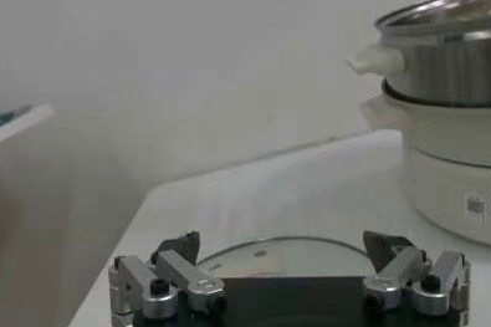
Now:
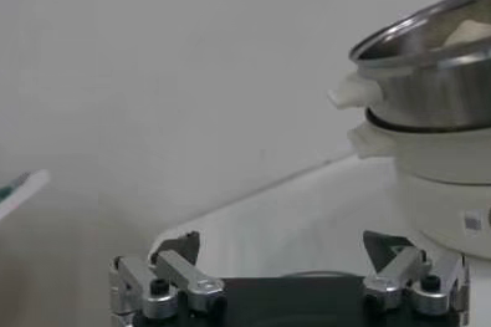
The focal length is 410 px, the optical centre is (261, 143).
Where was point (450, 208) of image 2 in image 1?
[454, 188]
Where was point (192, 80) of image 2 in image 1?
[208, 36]
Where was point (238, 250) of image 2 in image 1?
[231, 209]
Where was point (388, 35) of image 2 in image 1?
[416, 13]
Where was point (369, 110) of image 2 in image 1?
[386, 82]
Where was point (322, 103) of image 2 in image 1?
[335, 79]
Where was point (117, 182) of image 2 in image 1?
[119, 128]
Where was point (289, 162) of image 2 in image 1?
[293, 133]
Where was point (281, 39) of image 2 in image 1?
[304, 7]
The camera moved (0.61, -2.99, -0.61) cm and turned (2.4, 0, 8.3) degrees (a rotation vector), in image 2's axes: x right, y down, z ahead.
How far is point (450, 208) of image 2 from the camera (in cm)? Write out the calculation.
Match in image 1: (454, 188)
Lens distortion: small
Corrected for the turn = (454, 188) rotated by (-2.4, 0, -8.3) degrees = (461, 177)
Parallax in y = 177 - 208 = -31 px
Pixels from centre = 177 - 143 = 34 px
Depth = (focal length * move down - pixels from centre * move ahead) / parallax = (410 * (-2.99) - 34 * (-0.61)) / (-31) = (-1225.9 - (-20.74)) / (-31) = -1205.16 / (-31) = 38.9 cm
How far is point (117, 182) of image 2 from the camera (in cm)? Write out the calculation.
Match in image 1: (119, 128)
Lens distortion: small
Corrected for the turn = (119, 128) rotated by (-2.4, 0, -8.3) degrees = (120, 166)
Parallax in y = 166 - 182 = -16 px
Pixels from centre = 166 - 143 = 23 px
Depth = (focal length * move down - pixels from centre * move ahead) / parallax = (410 * (-2.99) - 23 * (-0.61)) / (-16) = (-1225.9 - (-14.03)) / (-16) = -1211.87 / (-16) = 75.7 cm
